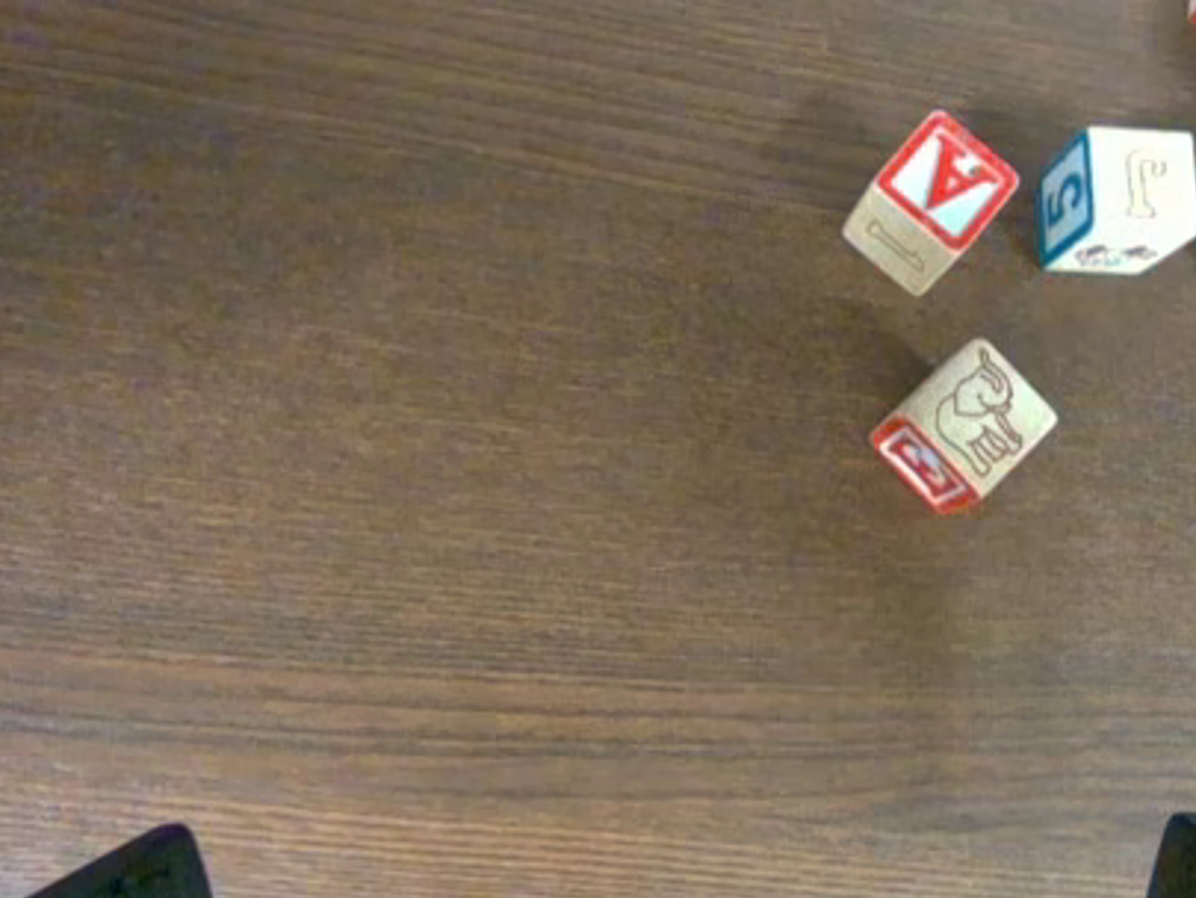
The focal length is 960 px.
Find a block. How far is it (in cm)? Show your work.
Position in the image: (943, 187)
Edge pixels: (887, 169), (973, 240)
Span in pixels = √((973 - 887)² + (240 - 169)²) = 112 px
Actual span ≈ 2.9 cm
Depth = focal length · actual span / span in pixels = 960 · 2.9 / 112 = 24.9 cm
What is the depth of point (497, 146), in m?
0.271
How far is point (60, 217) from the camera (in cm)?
25.4
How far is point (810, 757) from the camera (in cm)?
25.6
